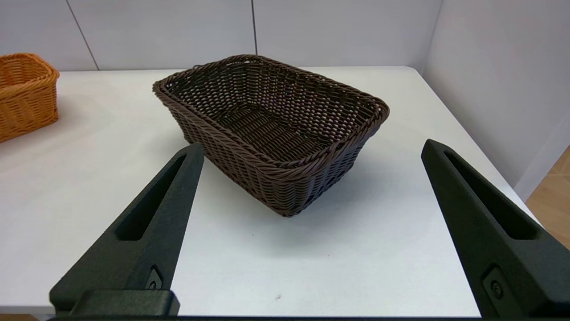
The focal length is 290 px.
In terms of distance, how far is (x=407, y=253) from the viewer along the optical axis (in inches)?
13.84

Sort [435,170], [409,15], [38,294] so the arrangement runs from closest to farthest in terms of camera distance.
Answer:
[435,170] < [38,294] < [409,15]

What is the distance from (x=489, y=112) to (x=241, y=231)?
0.502 m

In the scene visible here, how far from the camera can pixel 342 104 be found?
453 millimetres

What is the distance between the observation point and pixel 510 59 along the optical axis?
455mm

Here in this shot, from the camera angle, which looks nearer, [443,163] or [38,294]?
[443,163]

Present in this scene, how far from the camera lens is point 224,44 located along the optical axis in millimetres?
735

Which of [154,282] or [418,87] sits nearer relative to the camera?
[154,282]

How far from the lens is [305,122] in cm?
51.8

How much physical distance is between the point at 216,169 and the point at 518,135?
497 mm

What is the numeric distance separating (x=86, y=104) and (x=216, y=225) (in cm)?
51.1

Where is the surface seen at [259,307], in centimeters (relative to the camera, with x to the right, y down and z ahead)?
(0.0, 15.0, 30.9)

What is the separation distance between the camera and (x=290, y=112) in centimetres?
53.7

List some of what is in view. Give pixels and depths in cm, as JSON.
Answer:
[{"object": "dark brown basket", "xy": [271, 125], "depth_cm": 54.7}]

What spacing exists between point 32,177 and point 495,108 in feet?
2.722

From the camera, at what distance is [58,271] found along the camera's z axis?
34.4 cm

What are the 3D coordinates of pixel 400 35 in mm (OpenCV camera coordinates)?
(355, -337, 692)

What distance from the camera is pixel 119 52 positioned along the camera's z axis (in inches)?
29.98
